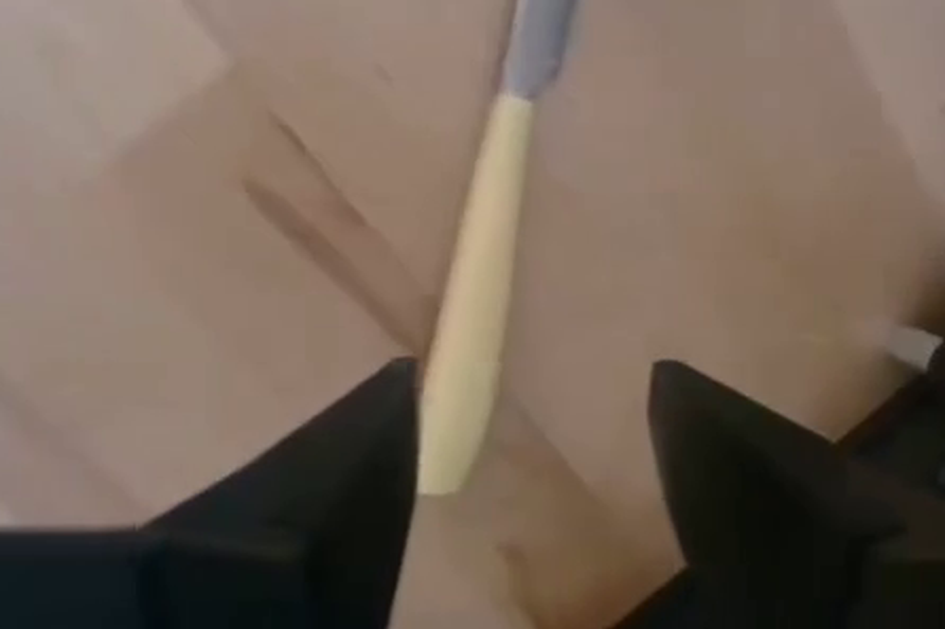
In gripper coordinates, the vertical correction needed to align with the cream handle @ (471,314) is 2.5 centimetres down.
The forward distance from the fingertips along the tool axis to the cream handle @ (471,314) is 8.0 centimetres.
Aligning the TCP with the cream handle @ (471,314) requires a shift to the left.
